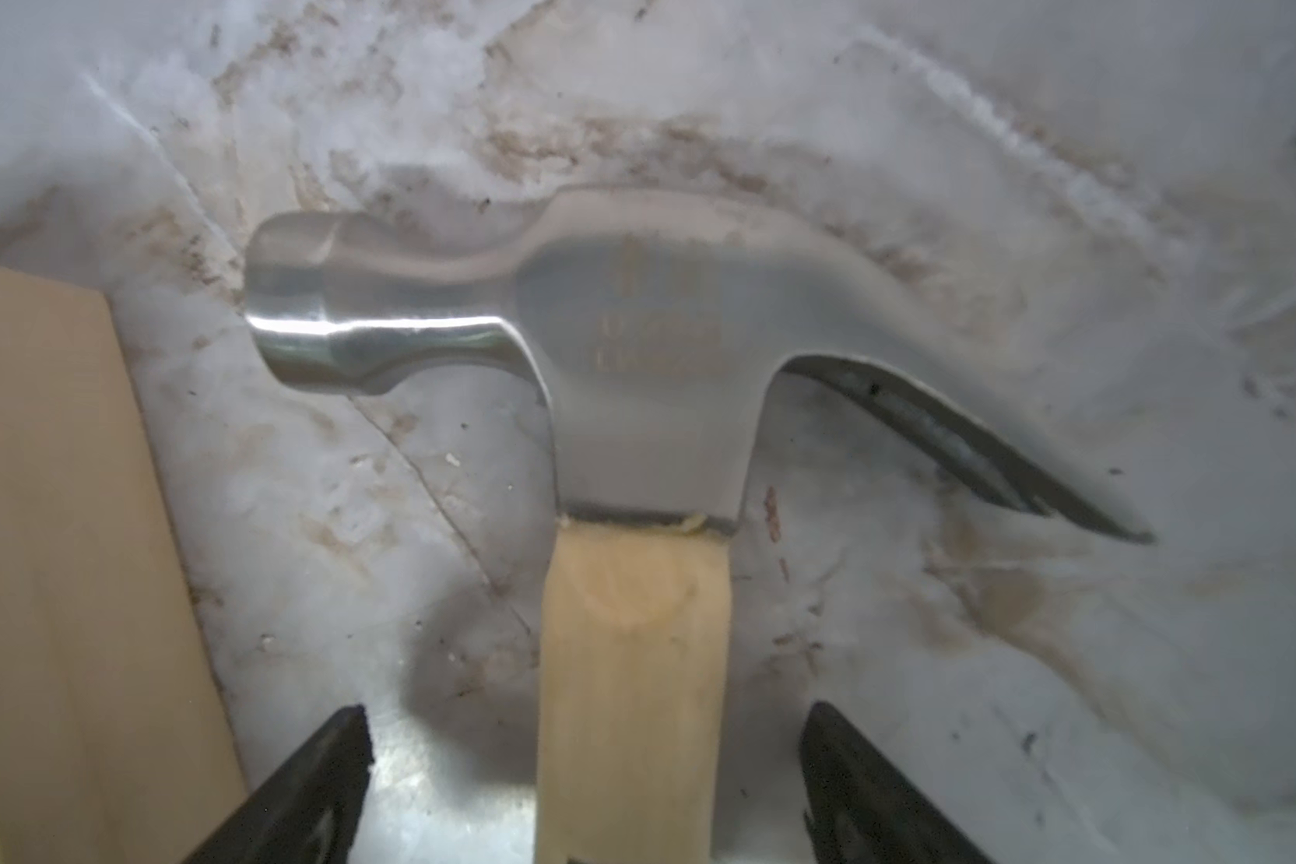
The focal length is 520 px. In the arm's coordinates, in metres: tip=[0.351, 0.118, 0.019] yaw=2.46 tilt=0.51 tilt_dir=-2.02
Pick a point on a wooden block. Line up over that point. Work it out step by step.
Wooden block: pixel (33, 691)
Spot straight below the gripper: (589, 736)
Error right in the picture ≈ -0.080 m
Error up in the picture ≈ 0.013 m
Picture right, in the arm's axes = (cos(yaw), sin(yaw)) = (cos(2.46), sin(2.46)) = (-0.777, 0.630)
Picture up, in the arm's axes = (-sin(yaw), cos(yaw)) = (-0.630, -0.777)
Move = error right × picture right + error up × picture up = -0.080 × (-0.777, 0.630) + 0.013 × (-0.630, -0.777) = (0.054, -0.061) m
Goal = tip + move = (0.351, 0.118) + (0.054, -0.061) = (0.405, 0.057) m
Distance to move = √(0.054² + (-0.061)²) = 0.081 m
Lined up before moving (within 0.02 m)? 0.081 ≥ 0.02, so no
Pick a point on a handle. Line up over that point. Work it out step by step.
Handle: pixel (640, 756)
Spot straight below the gripper: (589, 736)
Error right in the picture ≈ 0.010 m
Error up in the picture ≈ 0.008 m (measured parallel to the ground, though from here the point appears below the landing spot)
Picture right, in the arm's axes = (cos(yaw), sin(yaw)) = (cos(2.46), sin(2.46)) = (-0.777, 0.630)
Picture up, in the arm's axes = (-sin(yaw), cos(yaw)) = (-0.630, -0.777)
Move = error right × picture right + error up × picture up = 0.010 × (-0.777, 0.630) + 0.008 × (-0.630, -0.777) = (-0.013, 0.000) m
Goal = tip + move = (0.351, 0.118) + (-0.013, 0.000) = (0.338, 0.118) m
Distance to move = √((-0.013)² + 0.000²) = 0.013 m
Lined up before moving (within 0.02 m)? 0.013 < 0.02, so yes
